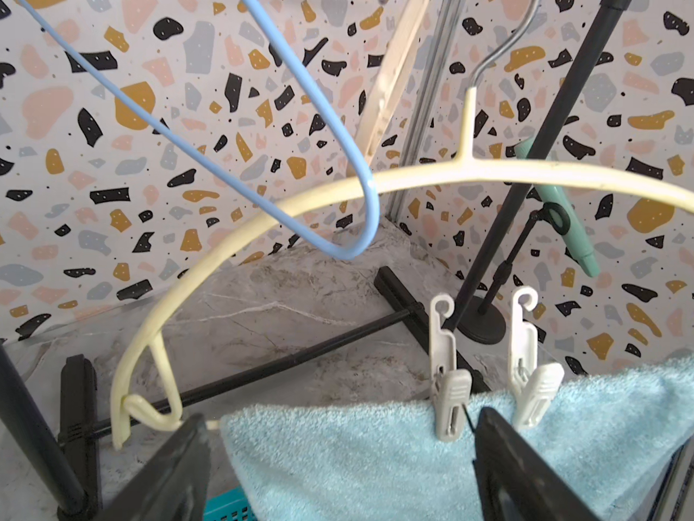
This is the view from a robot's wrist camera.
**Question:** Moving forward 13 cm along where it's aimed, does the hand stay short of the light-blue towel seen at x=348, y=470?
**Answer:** No.

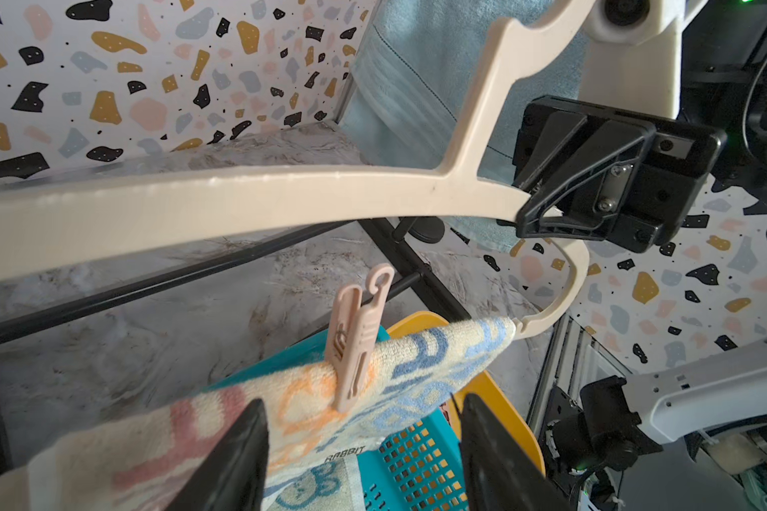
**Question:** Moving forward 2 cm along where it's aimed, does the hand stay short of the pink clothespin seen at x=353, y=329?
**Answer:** Yes.

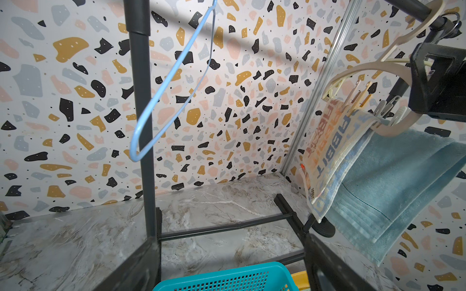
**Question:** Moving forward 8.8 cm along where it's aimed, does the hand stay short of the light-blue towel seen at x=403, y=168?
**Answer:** Yes.

